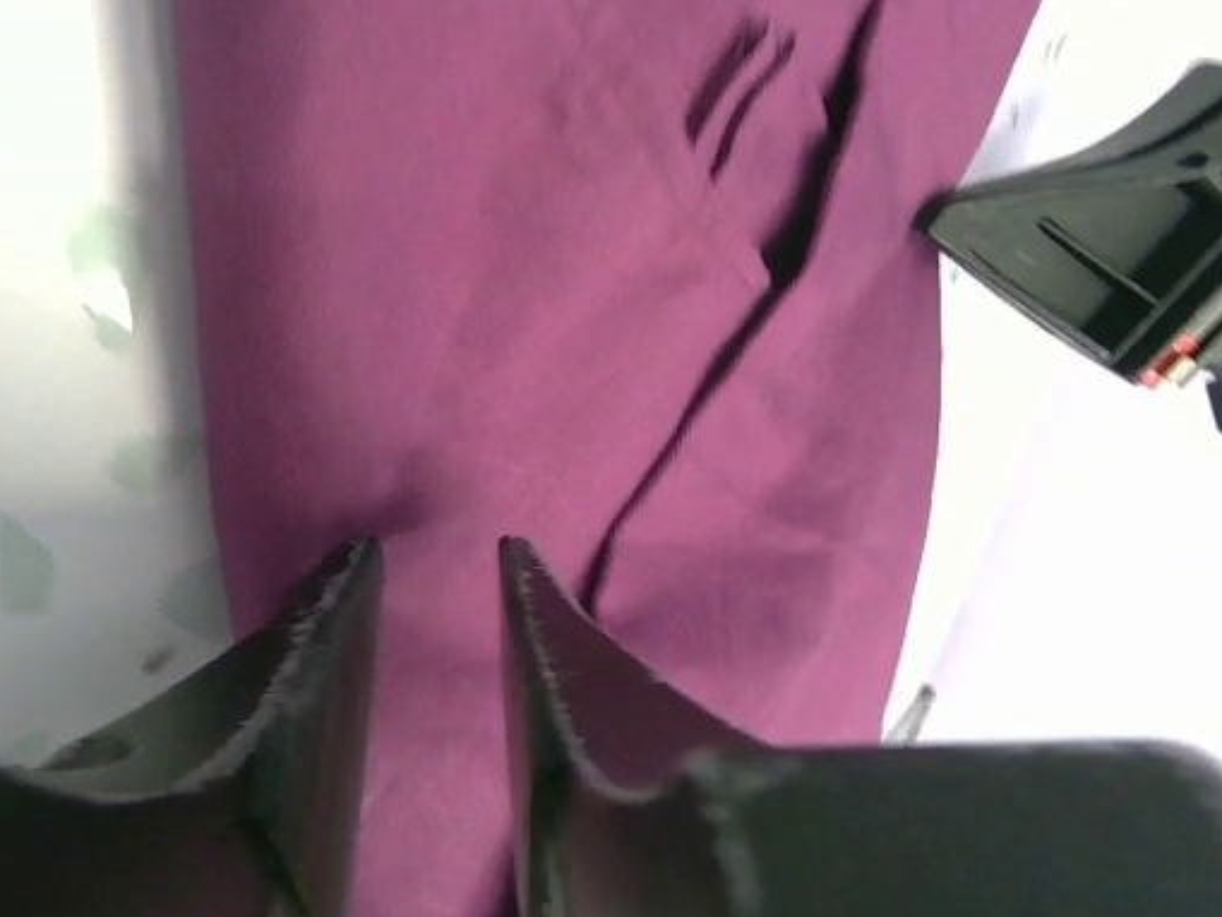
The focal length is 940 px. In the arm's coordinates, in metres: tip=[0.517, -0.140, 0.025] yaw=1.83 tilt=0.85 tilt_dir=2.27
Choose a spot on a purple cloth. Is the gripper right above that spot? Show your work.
Purple cloth: at (526, 70)
Spot straight below the gripper: (415, 530)
Error right in the picture ≈ 0.027 m
Error up in the picture ≈ 0.067 m
Picture right, in the arm's axes = (cos(yaw), sin(yaw)) = (cos(1.83), sin(1.83)) = (-0.256, 0.967)
Picture up, in the arm's axes = (-sin(yaw), cos(yaw)) = (-0.967, -0.256)
Move = error right · picture right + error up · picture up = 0.027 · (-0.256, 0.967) + 0.067 · (-0.967, -0.256) = (-0.072, 0.009) m
Target = tip + move = (0.517, -0.140) + (-0.072, 0.009) = (0.445, -0.131) m
Length of the move = √((-0.072)² + 0.009²) = 0.073 m
Lined up (within 0.02 m)? 0.073 ≥ 0.02, so no
